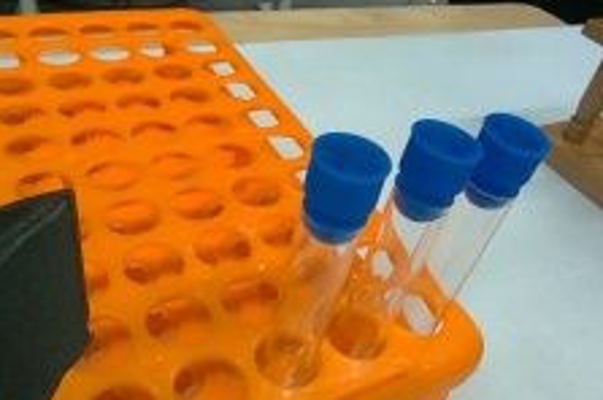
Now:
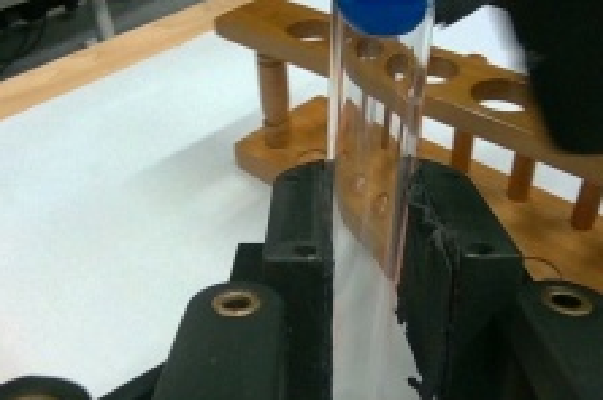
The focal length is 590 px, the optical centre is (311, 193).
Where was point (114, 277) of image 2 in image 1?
hidden
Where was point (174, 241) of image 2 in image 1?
hidden
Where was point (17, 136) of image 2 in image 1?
[334, 57]
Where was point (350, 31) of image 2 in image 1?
moved
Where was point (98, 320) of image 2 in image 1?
hidden
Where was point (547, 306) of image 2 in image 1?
on the gripper
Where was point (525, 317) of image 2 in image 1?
on the gripper
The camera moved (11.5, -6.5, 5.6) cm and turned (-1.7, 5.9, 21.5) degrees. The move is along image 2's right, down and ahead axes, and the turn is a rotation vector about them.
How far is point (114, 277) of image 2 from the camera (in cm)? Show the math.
Same point in image 1: hidden, so can't triangulate
Depth by eye ≈ 26.3 cm
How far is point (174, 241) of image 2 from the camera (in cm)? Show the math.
Same point in image 1: hidden, so can't triangulate
Depth by eye ≈ 27.8 cm
